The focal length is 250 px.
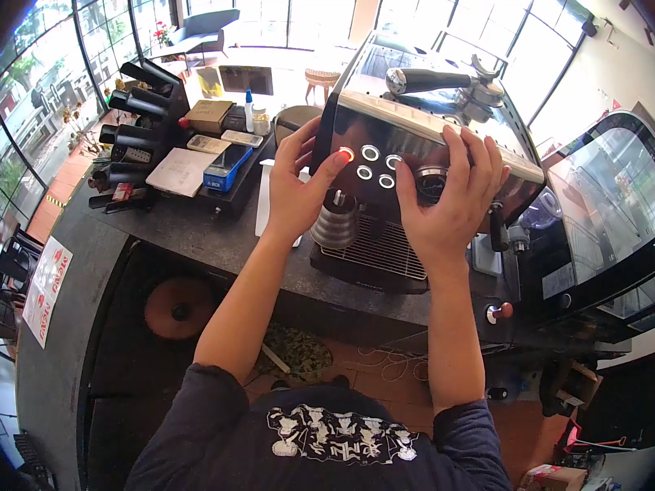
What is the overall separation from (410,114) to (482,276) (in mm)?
676

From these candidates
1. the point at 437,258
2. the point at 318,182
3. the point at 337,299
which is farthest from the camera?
the point at 337,299

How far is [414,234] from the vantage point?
0.843 ft

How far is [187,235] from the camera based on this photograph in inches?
26.55

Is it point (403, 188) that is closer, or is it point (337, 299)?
point (403, 188)

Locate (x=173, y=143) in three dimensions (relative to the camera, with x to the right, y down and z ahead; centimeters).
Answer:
(-51.1, -34.0, 66.7)

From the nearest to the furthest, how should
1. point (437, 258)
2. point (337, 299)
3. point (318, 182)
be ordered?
point (437, 258), point (318, 182), point (337, 299)

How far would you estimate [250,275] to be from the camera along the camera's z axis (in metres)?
0.30

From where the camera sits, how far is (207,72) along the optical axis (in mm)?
651

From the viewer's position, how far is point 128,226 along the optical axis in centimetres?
64.7

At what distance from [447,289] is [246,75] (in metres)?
0.85

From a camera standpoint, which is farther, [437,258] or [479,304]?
[479,304]

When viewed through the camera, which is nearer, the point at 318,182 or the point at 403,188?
the point at 403,188

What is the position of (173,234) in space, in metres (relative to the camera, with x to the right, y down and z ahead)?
(-0.474, -0.035, 0.671)

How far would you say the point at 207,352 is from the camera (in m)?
0.30

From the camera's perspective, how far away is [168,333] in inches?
28.39

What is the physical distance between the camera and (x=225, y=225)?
681 mm

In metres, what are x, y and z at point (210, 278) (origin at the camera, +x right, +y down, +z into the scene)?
(-0.380, 0.106, 0.749)

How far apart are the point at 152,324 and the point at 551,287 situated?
1279 millimetres

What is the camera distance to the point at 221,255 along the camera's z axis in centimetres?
66.0

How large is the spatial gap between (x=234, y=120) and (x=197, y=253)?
43.9cm

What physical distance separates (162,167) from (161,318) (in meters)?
0.51

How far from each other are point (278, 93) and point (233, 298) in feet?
2.50
